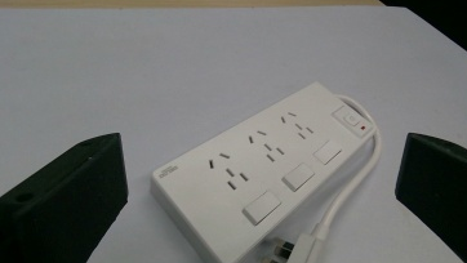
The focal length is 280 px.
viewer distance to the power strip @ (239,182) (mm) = 213
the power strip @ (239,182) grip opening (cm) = 8.5
